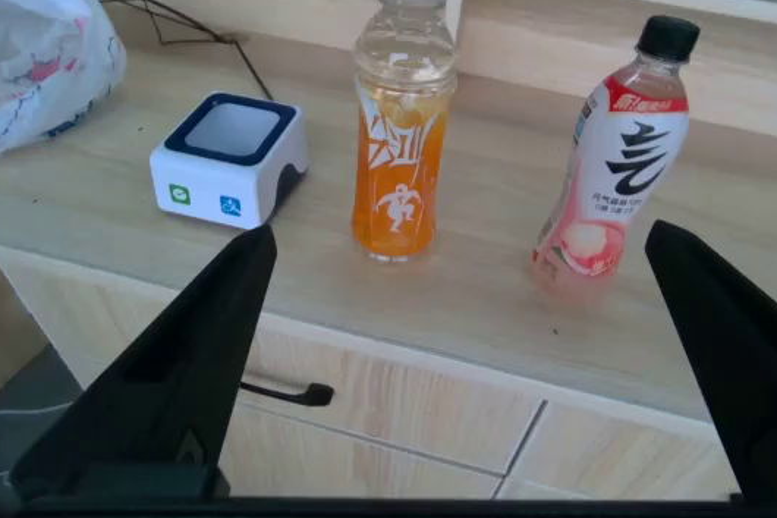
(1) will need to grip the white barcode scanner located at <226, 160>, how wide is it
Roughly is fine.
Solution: 12 cm.
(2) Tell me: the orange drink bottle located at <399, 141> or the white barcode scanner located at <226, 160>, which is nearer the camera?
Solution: The orange drink bottle.
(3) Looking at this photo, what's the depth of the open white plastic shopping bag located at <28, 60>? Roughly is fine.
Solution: 56 cm.
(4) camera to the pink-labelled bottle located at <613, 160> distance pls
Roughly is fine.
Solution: 28 cm.
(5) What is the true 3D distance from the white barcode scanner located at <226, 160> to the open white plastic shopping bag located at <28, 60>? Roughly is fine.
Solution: 39 cm.
